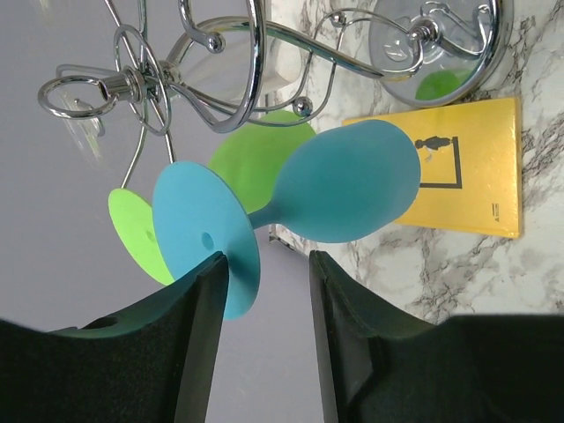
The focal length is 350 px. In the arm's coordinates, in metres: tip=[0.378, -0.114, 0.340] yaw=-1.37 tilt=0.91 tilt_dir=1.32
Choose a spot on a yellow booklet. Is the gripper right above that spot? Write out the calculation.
Yellow booklet: at (467, 143)
Going straight down, the gripper lands at: (268, 259)
Error right in the picture ~ -0.043 m, after correcting for the viewing angle (in raw pixels, the point is right of the landing spot)
Error up in the picture ~ -0.026 m, after correcting for the viewing angle (in raw pixels, the point is above the landing spot)
Picture right, in the arm's axes = (cos(yaw), sin(yaw)) = (cos(-1.37), sin(-1.37)) = (0.199, -0.980)
Picture up, in the arm's axes = (-sin(yaw), cos(yaw)) = (0.980, 0.199)
Move = error right * picture right + error up * picture up = -0.043 * (0.199, -0.980) + (-0.026) * (0.980, 0.199) = (-0.034, 0.037) m
Goal = tip + move = (0.378, -0.114) + (-0.034, 0.037) = (0.344, -0.077) m
Distance to move = sqrt((-0.034)**2 + 0.037**2) = 0.050 m
Lined up (within 0.02 m)? 0.050 >= 0.02, so no
